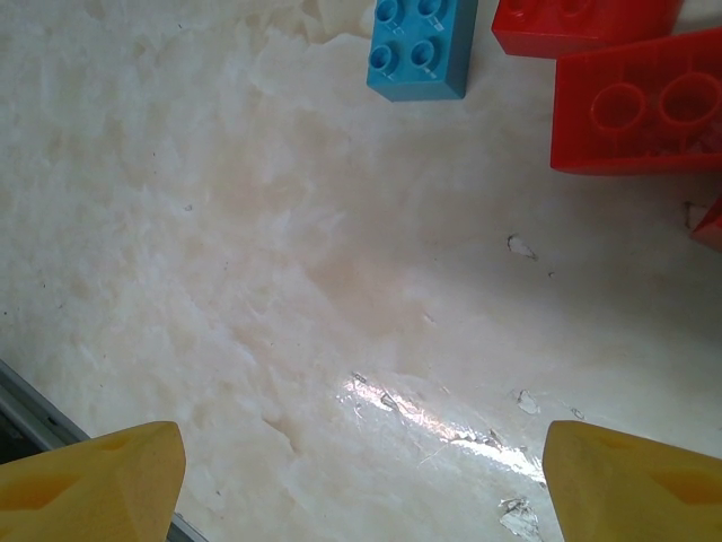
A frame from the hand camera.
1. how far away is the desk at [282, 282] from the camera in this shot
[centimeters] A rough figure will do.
21 centimeters
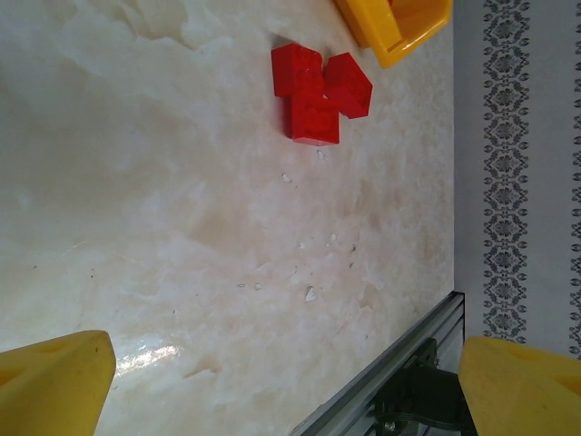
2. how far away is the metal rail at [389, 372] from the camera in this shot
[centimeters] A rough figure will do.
42 centimeters
